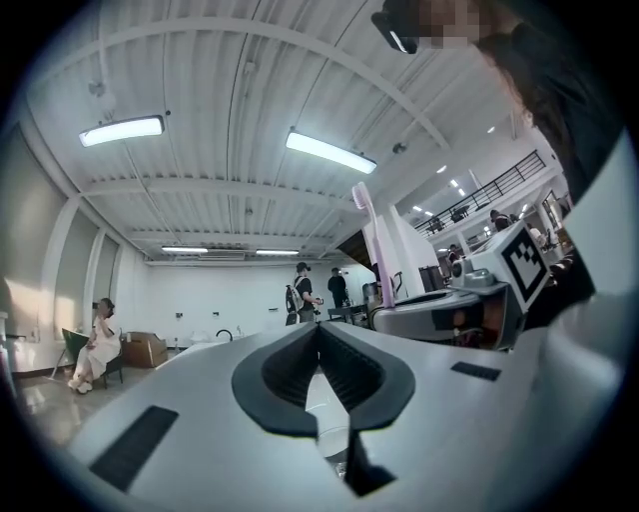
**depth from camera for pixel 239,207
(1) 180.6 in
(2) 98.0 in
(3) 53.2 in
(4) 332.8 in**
2

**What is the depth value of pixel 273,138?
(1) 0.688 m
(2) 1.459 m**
2

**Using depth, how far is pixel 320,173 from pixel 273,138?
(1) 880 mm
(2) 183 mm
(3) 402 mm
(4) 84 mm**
1

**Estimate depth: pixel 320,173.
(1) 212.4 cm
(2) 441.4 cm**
1

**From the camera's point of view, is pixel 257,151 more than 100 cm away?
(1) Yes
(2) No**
1

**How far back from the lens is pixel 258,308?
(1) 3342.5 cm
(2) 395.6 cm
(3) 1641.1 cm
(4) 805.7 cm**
2

